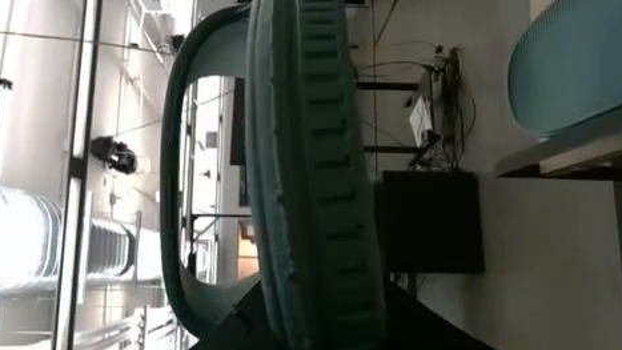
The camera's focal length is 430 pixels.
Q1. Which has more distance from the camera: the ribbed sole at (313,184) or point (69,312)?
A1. point (69,312)

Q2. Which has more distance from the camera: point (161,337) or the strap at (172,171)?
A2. point (161,337)

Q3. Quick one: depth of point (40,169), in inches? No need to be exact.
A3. approx. 127in

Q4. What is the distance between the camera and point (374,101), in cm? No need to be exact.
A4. approx. 431cm

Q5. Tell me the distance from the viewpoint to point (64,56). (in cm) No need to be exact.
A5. approx. 349cm

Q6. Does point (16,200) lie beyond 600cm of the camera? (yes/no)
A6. no

